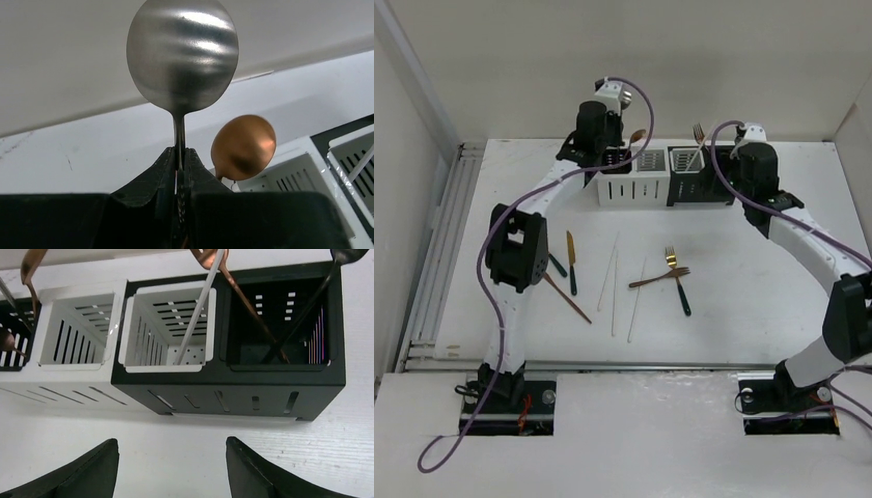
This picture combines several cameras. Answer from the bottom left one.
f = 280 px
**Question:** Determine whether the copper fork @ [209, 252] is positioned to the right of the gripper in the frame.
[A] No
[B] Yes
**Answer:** B

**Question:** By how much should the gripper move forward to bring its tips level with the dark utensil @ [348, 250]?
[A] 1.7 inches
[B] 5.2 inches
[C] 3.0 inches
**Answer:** B

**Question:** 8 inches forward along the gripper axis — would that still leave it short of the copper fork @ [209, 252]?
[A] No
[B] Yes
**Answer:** A

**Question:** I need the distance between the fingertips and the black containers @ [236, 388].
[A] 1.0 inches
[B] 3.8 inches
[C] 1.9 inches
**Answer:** B

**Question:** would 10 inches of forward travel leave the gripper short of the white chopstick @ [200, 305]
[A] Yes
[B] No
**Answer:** B

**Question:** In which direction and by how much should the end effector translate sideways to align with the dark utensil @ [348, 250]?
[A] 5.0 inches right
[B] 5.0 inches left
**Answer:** A

